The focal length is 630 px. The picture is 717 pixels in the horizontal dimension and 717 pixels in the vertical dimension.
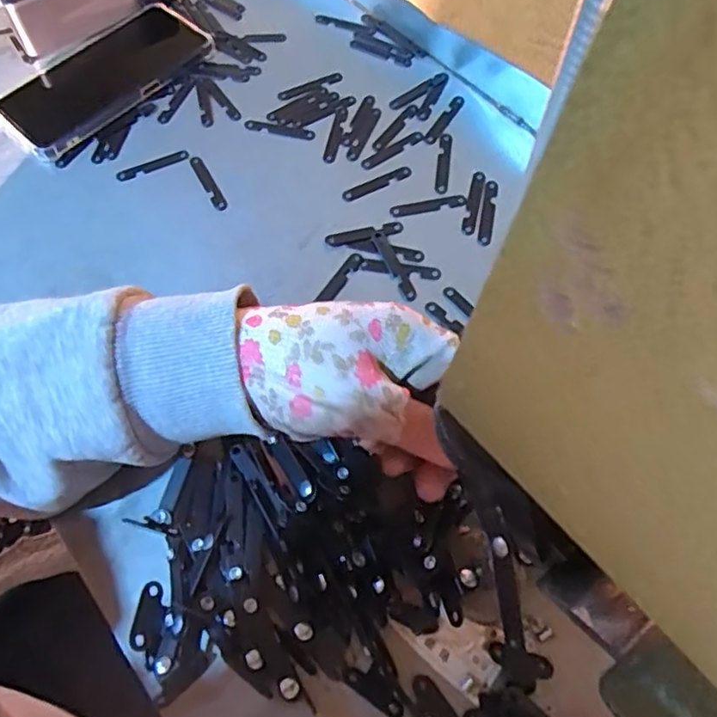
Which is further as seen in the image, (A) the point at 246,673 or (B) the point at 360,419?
(A) the point at 246,673

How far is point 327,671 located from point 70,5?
0.48m

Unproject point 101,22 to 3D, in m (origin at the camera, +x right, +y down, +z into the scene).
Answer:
(-0.205, -0.268, 0.464)

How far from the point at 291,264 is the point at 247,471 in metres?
0.14

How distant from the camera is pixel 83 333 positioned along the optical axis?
258mm

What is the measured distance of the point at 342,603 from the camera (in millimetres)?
305

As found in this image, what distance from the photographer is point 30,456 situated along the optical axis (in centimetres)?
26.9

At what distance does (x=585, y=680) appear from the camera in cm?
30.9

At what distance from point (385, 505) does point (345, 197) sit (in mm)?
206

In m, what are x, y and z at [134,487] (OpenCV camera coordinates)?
(-0.119, 0.068, 0.330)

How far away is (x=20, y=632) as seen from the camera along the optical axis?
1.432ft

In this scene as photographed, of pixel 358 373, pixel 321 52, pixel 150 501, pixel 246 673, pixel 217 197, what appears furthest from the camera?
pixel 321 52

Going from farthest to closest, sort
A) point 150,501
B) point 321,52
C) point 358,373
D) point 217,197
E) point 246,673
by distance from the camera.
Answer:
1. point 321,52
2. point 217,197
3. point 150,501
4. point 246,673
5. point 358,373

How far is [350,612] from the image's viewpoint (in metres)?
0.31

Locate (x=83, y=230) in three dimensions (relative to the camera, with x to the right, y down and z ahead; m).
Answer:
(-0.183, -0.085, 0.397)

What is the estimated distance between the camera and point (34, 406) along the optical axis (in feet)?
0.86

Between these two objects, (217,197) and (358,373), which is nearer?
(358,373)

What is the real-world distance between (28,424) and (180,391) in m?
0.07

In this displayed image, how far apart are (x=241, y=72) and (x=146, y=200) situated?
135 millimetres

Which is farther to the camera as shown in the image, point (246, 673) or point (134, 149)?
point (134, 149)

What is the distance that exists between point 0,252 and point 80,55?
0.18 metres

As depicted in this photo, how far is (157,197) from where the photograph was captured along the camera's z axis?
1.354 feet

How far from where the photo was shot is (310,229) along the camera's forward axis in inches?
15.80
